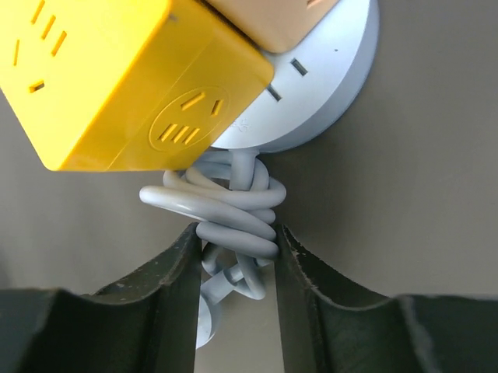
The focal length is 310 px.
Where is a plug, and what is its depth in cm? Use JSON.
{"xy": [123, 85], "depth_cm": 8.0}
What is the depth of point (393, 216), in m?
0.129
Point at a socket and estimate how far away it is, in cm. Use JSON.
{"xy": [320, 75], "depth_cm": 11.5}
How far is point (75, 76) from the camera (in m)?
0.084
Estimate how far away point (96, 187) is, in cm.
21.2
